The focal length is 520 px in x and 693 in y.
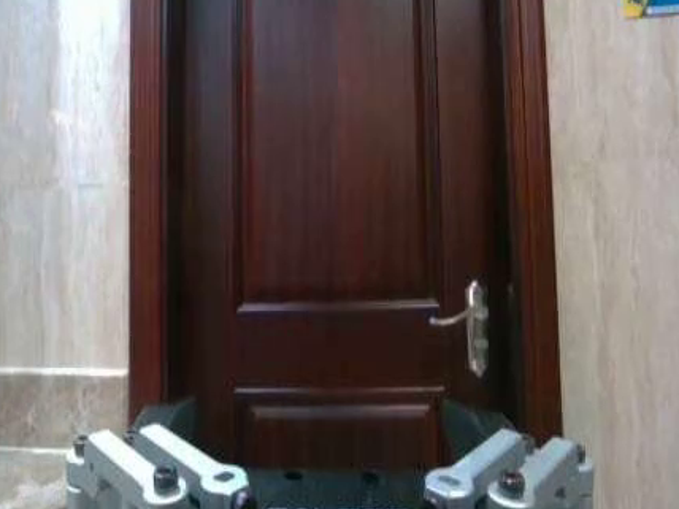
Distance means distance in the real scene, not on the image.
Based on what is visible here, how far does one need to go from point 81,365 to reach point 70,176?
11.70 inches

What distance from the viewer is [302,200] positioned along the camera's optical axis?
3.695 ft

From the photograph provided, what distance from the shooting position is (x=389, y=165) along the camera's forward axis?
3.700 feet

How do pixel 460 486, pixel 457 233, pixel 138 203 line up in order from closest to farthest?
pixel 460 486 < pixel 138 203 < pixel 457 233

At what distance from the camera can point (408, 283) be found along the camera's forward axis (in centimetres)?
111.5

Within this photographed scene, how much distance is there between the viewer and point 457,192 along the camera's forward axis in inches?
44.15

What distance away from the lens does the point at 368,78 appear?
44.78 inches

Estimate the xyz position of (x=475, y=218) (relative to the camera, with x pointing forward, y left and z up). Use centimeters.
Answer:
(111.9, -28.3, 5.9)

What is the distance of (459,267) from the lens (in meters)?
1.11

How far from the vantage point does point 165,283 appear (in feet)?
3.32

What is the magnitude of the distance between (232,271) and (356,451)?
1.282ft

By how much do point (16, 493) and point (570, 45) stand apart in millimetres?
1162

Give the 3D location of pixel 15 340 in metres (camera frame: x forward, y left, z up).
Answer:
(1.007, 0.672, -0.133)

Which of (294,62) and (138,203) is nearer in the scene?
(138,203)

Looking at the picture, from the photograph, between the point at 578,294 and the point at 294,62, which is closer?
the point at 578,294

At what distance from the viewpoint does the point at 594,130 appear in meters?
1.03

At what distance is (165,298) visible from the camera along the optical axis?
101.1cm

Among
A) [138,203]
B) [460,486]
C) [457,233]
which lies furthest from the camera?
[457,233]

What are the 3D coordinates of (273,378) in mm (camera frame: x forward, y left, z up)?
(1107, 145, -199)

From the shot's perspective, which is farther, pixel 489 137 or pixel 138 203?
pixel 489 137

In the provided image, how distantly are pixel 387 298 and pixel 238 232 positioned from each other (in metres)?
0.34

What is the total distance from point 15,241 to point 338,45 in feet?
2.51

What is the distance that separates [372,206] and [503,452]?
0.99 meters
